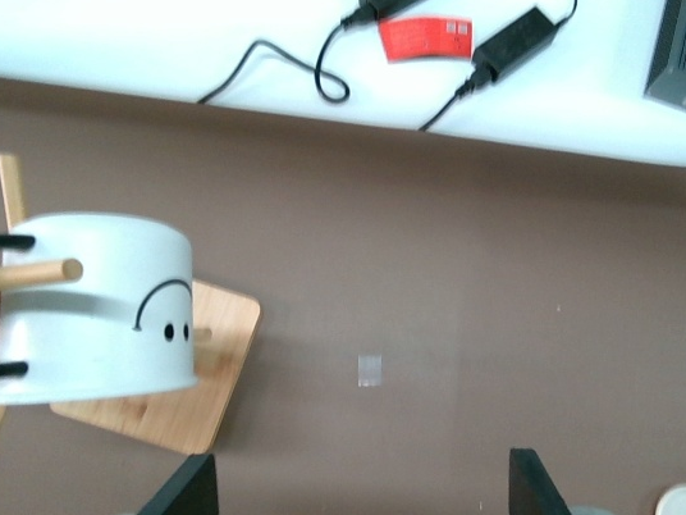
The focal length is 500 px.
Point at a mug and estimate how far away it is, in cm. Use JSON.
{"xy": [109, 333], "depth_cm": 22.9}
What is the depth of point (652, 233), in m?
0.574
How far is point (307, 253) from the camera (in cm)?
53.8
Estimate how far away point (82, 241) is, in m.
0.232
